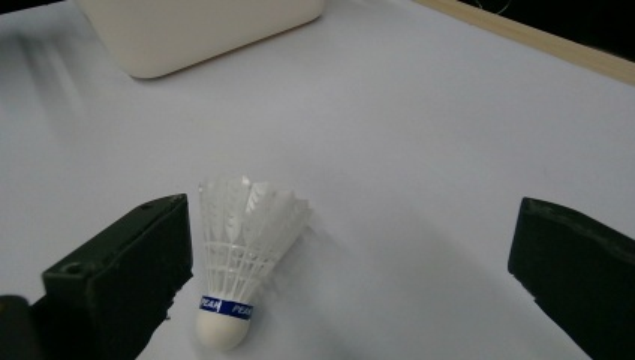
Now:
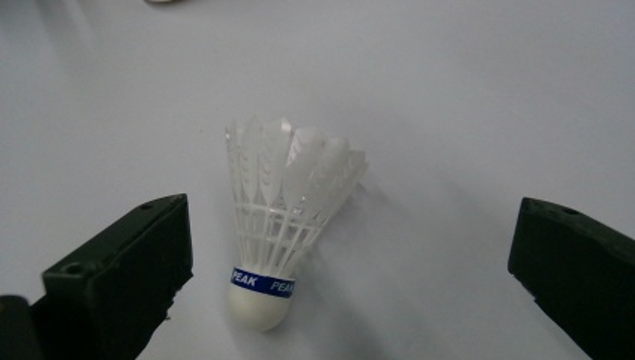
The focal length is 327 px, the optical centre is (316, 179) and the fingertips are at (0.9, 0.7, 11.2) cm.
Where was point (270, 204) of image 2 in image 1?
[232, 242]
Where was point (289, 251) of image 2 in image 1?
[248, 280]
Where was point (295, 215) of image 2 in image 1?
[253, 250]
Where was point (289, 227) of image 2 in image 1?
[248, 260]
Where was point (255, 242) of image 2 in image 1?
[220, 273]
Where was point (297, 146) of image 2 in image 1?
[254, 196]
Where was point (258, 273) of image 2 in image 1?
[222, 298]
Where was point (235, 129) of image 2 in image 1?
[207, 184]
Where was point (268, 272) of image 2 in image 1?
[230, 297]
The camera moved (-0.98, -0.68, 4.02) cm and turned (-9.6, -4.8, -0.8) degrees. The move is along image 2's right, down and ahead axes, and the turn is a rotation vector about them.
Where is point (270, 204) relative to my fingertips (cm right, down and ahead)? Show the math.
Same point in image 1: (232, 242)
Lens distortion: small
Corrected for the turn = (232, 242) rotated by (9.6, 4.8, 0.8) degrees = (261, 185)
Disparity in y = 185 - 204 = -19 px
Pixels from centre = 185 - 179 = 6 px
Depth = (focal length * move down - pixels from centre * move ahead) / disparity = (327 * (-0.68) - 6 * 4.02) / (-19) = (-222.36 - 24.12) / (-19) = -246.48 / (-19) = 13.0 cm
Right of the camera = (x - centre x) * depth / focal length = (270 - 316) * 13.0 / 327 = -1.8 cm
Down from the camera = (y - centre y) * depth / focal length = (204 - 179) * 13.0 / 327 = 1.0 cm
Offset = (right, down, depth) - fingertips = (-1.8, 1.0, 13.0) - (0.9, 0.7, 11.2) = (-2.7, 0.3, 1.8) cm
Is that point where the fingertips would close? maybe
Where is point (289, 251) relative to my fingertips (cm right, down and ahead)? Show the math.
Same point in image 1: (248, 280)
Lens distortion: small
Corrected for the turn = (248, 280) rotated by (9.6, 4.8, 0.8) degrees = (277, 221)
Disparity in y = 221 - 251 = -30 px
Pixels from centre = 221 - 179 = 42 px
Depth = (focal length * move down - pixels from centre * move ahead) / disparity = (327 * (-0.68) - 42 * 4.02) / (-30) = (-222.36 - 168.84) / (-30) = -391.2 / (-30) = 13.0 cm
Right of the camera = (x - centre x) * depth / focal length = (289 - 316) * 13.0 / 327 = -1.1 cm
Down from the camera = (y - centre y) * depth / focal length = (251 - 179) * 13.0 / 327 = 2.9 cm
Offset = (right, down, depth) - fingertips = (-1.1, 2.9, 13.0) - (0.9, 0.7, 11.2) = (-2.0, 2.2, 1.8) cm
Is that point where the fingertips would close? no
